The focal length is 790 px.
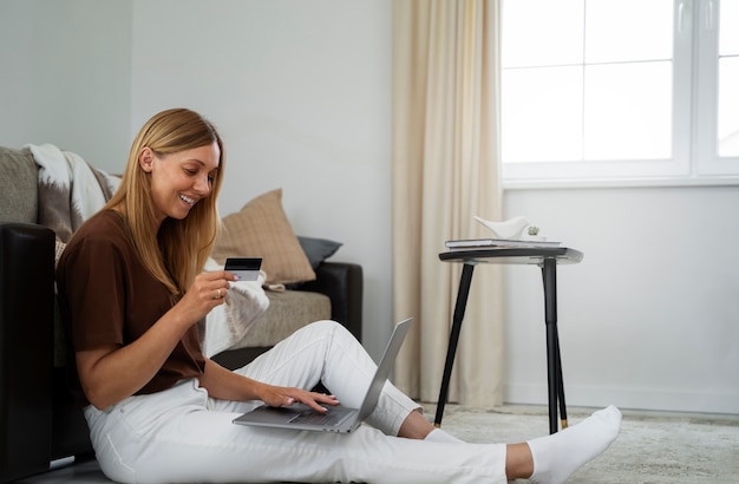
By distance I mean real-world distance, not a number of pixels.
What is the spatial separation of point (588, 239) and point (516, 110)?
64cm

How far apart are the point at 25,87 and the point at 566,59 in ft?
7.15

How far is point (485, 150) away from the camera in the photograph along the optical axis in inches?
127

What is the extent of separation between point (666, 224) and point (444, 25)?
47.7 inches

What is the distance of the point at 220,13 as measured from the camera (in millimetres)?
3703

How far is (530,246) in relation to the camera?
2.21m

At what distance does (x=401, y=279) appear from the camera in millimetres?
3289

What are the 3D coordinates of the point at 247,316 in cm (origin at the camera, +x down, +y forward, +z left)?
(23, 243, 38)

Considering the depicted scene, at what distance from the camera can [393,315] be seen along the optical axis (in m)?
3.32

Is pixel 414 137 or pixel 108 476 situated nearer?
pixel 108 476

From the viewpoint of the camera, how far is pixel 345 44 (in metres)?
3.52

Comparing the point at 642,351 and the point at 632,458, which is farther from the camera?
the point at 642,351

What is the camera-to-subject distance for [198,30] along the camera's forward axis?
147 inches

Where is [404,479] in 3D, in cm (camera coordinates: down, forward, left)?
(43, 141, -6)

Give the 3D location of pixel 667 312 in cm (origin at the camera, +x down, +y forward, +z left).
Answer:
(28, 311, -118)

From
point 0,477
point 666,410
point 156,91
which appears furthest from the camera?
point 156,91

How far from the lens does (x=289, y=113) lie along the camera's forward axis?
359 centimetres

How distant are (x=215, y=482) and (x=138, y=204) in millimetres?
552

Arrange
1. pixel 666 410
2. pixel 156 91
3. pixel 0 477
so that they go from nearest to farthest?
pixel 0 477, pixel 666 410, pixel 156 91

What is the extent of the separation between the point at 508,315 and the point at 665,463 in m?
1.25

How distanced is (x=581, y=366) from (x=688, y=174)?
877 mm

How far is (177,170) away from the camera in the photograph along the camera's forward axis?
1.55 meters

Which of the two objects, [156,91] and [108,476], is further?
[156,91]
